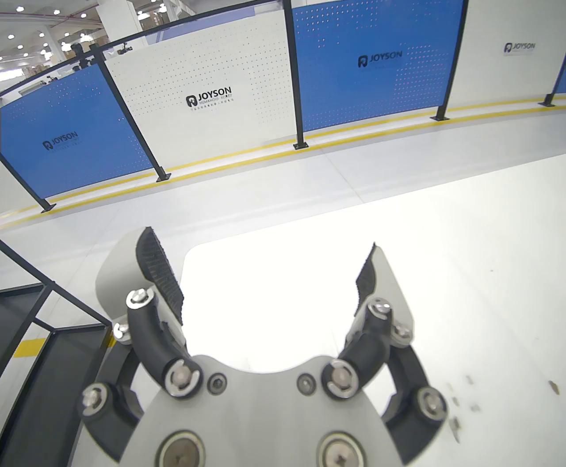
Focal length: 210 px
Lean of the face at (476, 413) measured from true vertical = 90 degrees
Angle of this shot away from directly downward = 47 degrees
